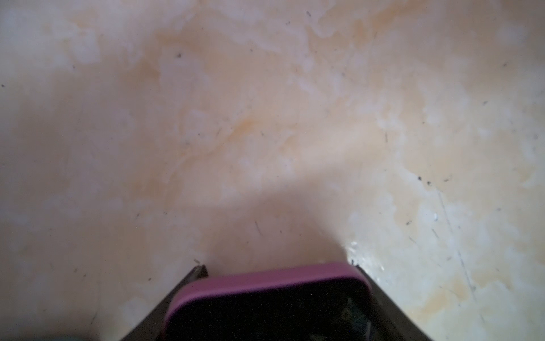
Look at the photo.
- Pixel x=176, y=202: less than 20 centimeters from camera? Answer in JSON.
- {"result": true}
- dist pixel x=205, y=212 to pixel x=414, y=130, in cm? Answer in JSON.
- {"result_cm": 11.8}
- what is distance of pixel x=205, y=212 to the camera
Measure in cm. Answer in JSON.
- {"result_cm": 9.9}
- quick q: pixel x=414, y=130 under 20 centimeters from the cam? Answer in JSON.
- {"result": true}
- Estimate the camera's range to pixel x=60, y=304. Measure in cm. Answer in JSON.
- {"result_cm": 9.6}
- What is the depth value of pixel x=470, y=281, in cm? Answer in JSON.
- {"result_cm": 10.2}
